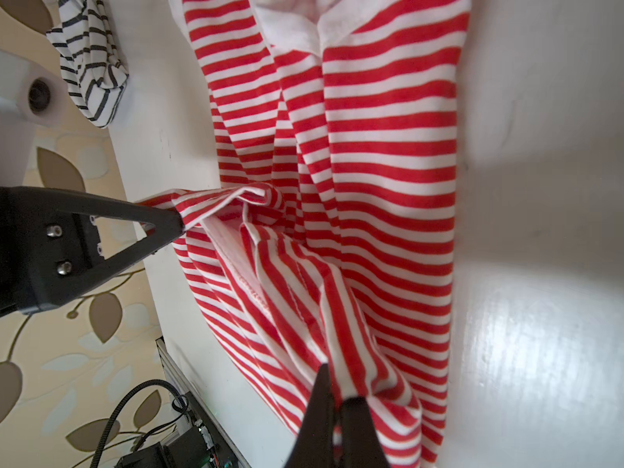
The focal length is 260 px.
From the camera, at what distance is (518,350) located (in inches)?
3.93

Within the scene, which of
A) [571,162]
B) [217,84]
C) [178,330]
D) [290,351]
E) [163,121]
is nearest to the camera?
[571,162]

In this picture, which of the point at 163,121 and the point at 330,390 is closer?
the point at 330,390

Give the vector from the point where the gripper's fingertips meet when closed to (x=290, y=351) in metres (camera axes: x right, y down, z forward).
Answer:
(-0.017, 0.002, 0.027)

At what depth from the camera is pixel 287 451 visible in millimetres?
298

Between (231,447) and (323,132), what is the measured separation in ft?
1.697

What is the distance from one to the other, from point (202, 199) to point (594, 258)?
0.648ft

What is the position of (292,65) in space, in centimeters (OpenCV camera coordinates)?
(-0.8, -7.5, 12.4)

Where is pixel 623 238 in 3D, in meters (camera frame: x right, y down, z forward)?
(0.094, 0.001, 0.070)

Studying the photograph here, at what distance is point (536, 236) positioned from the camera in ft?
0.282

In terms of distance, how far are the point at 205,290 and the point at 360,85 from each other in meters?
0.178

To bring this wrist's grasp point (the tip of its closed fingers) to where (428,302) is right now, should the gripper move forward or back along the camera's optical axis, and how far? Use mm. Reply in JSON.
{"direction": "forward", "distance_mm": 21}

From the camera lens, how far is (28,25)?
1.683ft

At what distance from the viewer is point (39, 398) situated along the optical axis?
1.996 feet

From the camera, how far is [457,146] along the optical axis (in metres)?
0.097

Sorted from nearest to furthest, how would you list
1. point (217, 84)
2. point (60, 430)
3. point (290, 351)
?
1. point (290, 351)
2. point (217, 84)
3. point (60, 430)

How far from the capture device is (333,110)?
0.115 m

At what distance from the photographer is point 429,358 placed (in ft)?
0.402

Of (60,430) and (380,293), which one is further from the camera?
(60,430)

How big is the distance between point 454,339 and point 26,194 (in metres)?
0.252

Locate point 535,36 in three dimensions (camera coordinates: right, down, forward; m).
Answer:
(0.069, -0.057, 0.073)

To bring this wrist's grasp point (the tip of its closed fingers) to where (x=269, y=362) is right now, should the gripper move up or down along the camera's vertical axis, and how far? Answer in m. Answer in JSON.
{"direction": "down", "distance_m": 0.021}

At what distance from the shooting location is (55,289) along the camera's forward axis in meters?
0.179

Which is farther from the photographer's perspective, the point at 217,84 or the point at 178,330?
the point at 178,330

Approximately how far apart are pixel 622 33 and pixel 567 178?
3.7cm

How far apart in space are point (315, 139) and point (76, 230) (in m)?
0.183

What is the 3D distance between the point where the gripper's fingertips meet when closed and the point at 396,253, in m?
0.055
